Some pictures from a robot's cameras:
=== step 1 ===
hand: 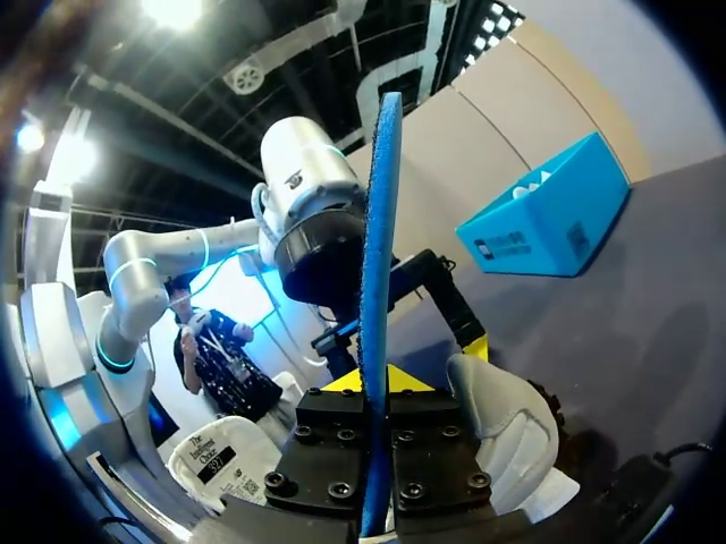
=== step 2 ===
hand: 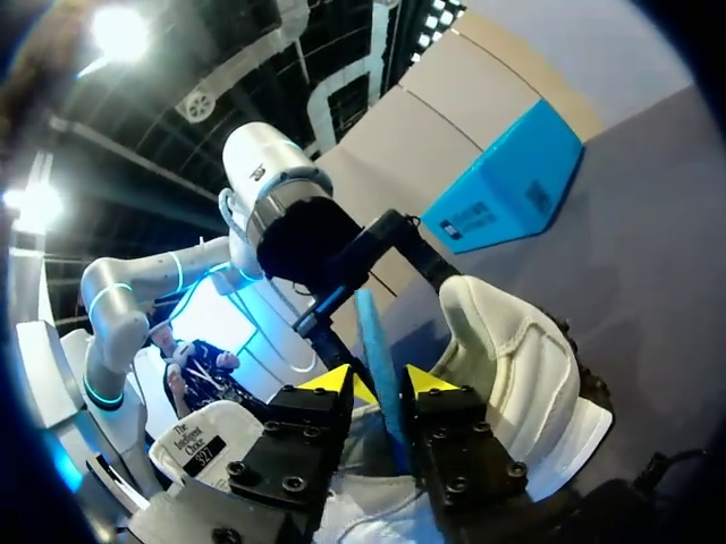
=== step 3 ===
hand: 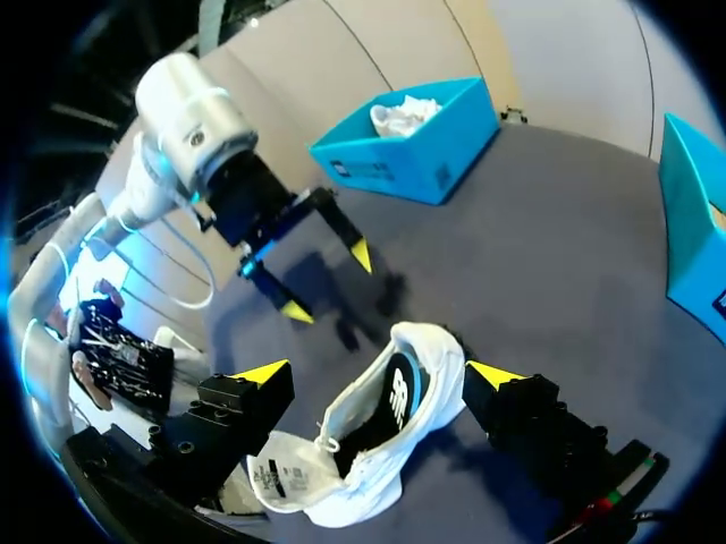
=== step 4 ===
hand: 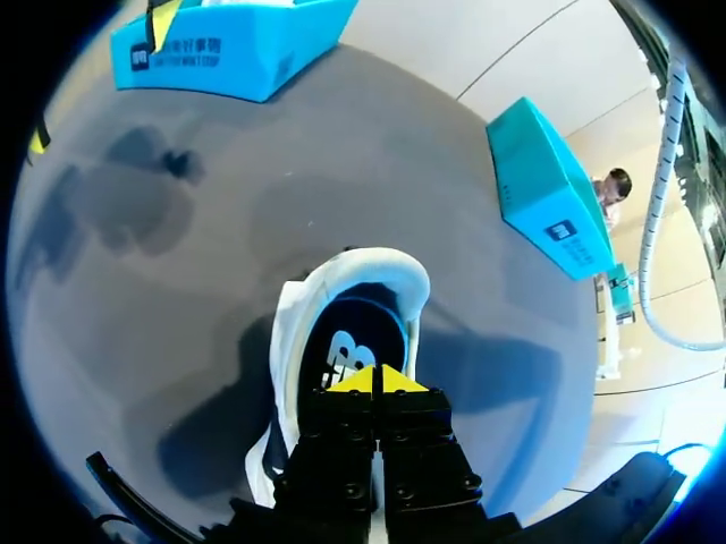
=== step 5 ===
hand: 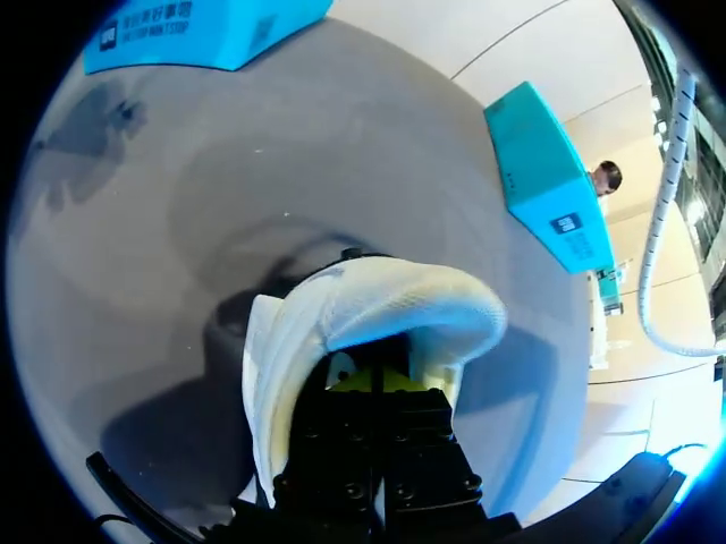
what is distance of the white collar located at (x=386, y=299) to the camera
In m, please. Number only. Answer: 0.05
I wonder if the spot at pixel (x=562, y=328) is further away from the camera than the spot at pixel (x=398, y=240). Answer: Yep.
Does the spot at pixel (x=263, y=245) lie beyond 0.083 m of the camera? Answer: Yep.
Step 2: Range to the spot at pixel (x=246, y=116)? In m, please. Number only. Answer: 3.22
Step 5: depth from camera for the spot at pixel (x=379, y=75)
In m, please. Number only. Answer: 0.25
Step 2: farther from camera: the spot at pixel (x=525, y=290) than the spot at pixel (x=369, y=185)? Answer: Nope.
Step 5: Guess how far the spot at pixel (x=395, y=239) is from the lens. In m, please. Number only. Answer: 0.20
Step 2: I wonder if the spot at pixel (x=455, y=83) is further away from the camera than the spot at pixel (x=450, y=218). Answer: Yep.
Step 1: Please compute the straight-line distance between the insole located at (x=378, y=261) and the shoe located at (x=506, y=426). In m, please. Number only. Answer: 0.09
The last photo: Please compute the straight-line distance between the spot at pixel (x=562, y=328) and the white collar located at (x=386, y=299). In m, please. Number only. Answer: 0.52
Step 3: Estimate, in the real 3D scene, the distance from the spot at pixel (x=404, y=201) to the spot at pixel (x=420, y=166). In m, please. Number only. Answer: 0.12
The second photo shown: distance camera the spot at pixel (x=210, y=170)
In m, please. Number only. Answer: 3.61
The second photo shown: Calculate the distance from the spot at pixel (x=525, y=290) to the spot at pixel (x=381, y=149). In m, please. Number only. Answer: 1.95
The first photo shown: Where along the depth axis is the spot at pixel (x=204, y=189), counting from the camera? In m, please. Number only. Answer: 3.77
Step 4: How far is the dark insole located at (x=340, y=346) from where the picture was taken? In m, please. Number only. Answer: 0.12
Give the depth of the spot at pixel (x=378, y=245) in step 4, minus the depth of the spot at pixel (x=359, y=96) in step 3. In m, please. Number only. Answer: -1.26
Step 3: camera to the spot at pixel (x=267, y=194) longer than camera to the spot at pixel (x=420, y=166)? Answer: Nope.
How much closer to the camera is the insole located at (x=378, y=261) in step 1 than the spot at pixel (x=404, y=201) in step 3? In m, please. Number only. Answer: 0.37
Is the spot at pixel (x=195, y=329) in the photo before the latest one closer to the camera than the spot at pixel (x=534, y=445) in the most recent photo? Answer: Yep.
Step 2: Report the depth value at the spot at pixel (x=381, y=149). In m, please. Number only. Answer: 1.83
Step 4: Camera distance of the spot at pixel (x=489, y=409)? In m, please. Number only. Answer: 0.26
